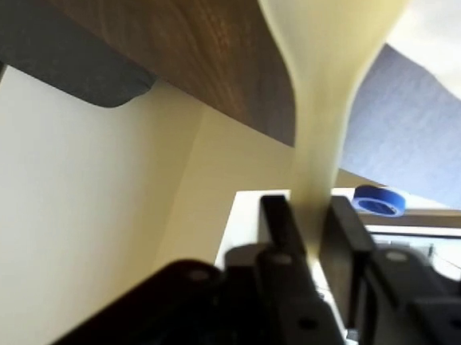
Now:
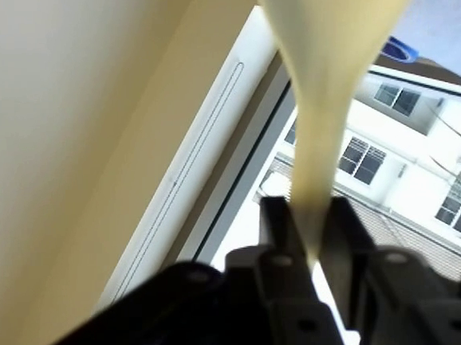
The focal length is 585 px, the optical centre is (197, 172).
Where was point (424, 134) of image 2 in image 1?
hidden
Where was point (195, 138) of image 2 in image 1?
hidden
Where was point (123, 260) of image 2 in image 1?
out of view
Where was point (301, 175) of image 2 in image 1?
moved
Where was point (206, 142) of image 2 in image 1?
hidden
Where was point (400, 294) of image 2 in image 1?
on the gripper
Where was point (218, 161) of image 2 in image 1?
out of view
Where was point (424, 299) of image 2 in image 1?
on the gripper
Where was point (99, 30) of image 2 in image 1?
[88, 245]
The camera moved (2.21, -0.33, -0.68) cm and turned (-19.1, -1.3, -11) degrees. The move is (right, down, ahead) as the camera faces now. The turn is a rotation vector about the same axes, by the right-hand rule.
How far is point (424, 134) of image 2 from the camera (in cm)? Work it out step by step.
In image 1: hidden, so can't triangulate
Depth by eye ≈ 367.4 cm
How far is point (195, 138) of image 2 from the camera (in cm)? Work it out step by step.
In image 1: hidden, so can't triangulate
Depth by eye ≈ 147.0 cm
